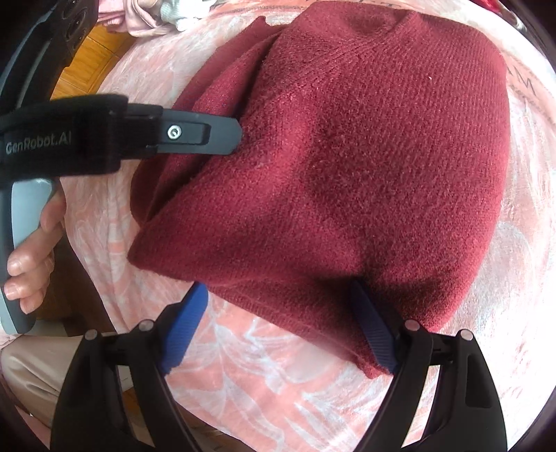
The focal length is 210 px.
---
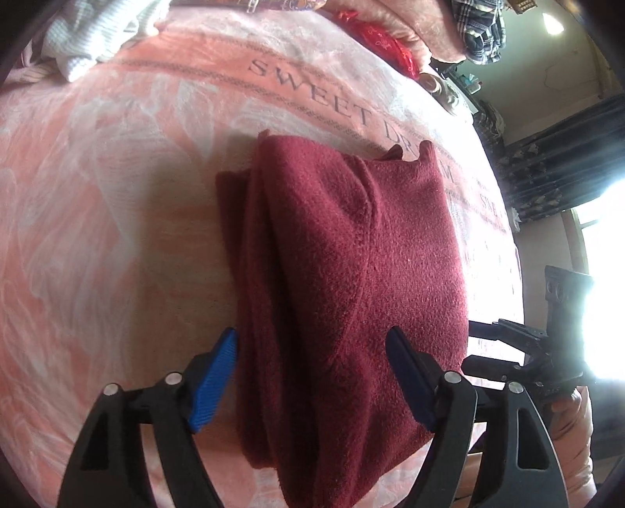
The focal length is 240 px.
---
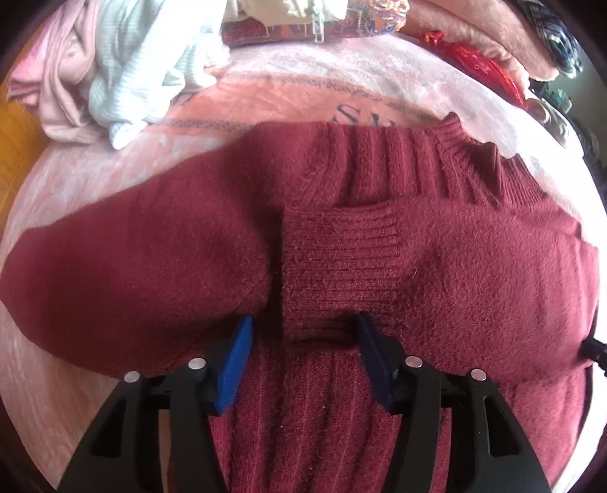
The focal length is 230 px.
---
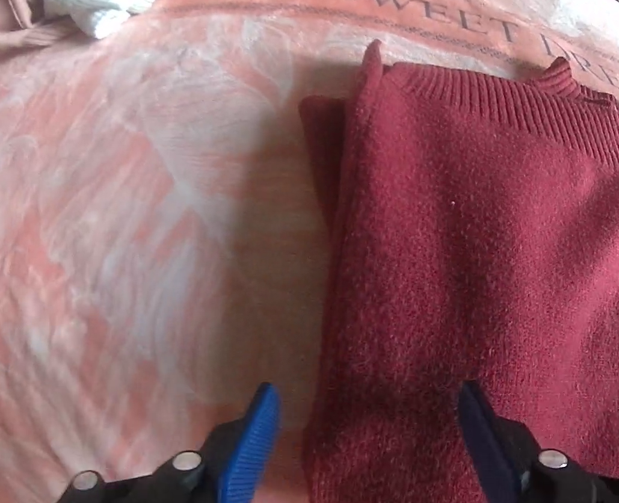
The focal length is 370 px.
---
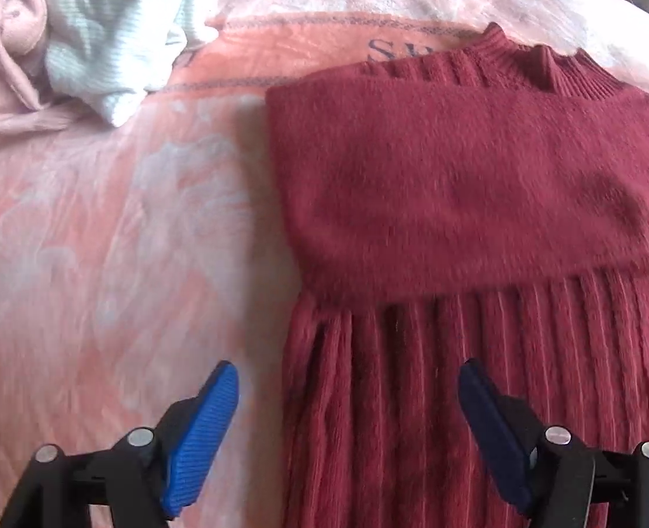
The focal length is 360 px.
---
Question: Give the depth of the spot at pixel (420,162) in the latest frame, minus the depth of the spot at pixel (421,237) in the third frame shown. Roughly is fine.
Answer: 8 cm.

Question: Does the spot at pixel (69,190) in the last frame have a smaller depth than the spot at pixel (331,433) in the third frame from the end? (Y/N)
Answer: N.

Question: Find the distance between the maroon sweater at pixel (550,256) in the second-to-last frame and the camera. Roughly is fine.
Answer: 15 cm.

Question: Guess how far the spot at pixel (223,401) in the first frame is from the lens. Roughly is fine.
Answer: 18 cm.

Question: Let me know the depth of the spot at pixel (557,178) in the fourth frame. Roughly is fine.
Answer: 17 cm.

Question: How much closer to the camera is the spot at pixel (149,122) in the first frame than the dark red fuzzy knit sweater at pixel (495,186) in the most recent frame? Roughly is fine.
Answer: 14 cm.

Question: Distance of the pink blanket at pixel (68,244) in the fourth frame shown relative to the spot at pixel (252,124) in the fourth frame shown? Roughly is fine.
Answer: 14 cm.

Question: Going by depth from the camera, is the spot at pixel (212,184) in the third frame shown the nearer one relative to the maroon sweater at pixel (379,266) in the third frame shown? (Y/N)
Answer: N.

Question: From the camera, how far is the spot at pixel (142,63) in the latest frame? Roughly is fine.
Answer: 25 cm.

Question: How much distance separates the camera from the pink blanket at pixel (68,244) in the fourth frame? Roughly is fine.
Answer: 20 cm.

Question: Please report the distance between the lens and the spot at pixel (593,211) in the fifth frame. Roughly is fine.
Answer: 18 cm.

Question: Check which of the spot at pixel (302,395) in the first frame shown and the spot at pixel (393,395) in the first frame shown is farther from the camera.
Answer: The spot at pixel (302,395) in the first frame shown.

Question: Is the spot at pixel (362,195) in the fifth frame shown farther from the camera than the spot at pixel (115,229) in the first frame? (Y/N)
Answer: N.

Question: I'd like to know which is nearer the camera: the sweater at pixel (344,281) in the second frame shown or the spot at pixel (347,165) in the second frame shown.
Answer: The sweater at pixel (344,281) in the second frame shown.

